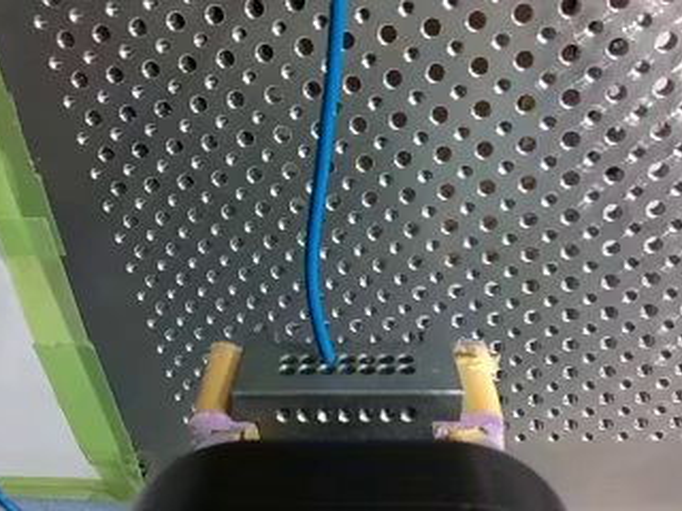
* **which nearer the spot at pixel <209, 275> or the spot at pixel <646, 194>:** the spot at pixel <646, 194>
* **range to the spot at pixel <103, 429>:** 453 mm
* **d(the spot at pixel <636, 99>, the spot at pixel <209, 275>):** 244 mm
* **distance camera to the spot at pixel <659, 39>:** 284 mm
